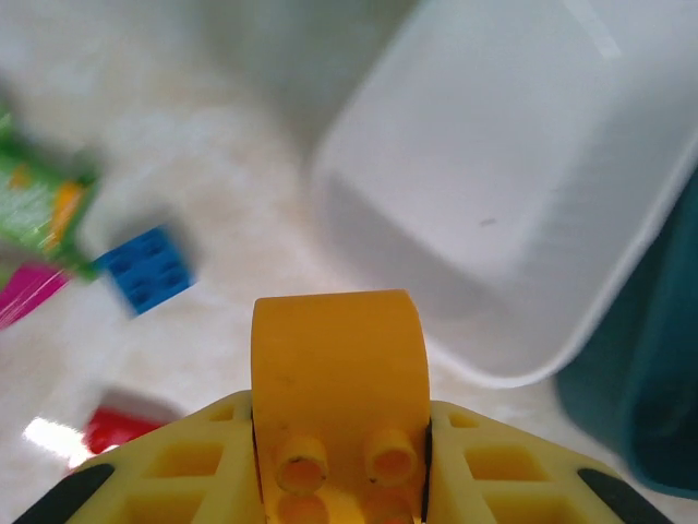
Is the bench at [240, 164] more in the foreground than the yellow-orange lego at [338, 366]? Write 1 for yes and 0 for no.
=> 0
For the log: distance between the yellow-orange lego at [338, 366] and the spot at pixel [672, 26]?
=> 29.8 cm
Depth estimate for the blue lego at [147, 268], please.
=> 19.3 cm
How far back from the lens is the spot at pixel [130, 337]?
=> 21.3 cm
How do the spot at pixel [96, 111] and the spot at pixel [672, 26] compare, which is closer to the camera?
=> the spot at pixel [96, 111]
please estimate depth for the spot at pixel [98, 103]
=> 19.9 cm
What depth does the camera see the spot at pixel [35, 348] at?
=> 20.1 cm
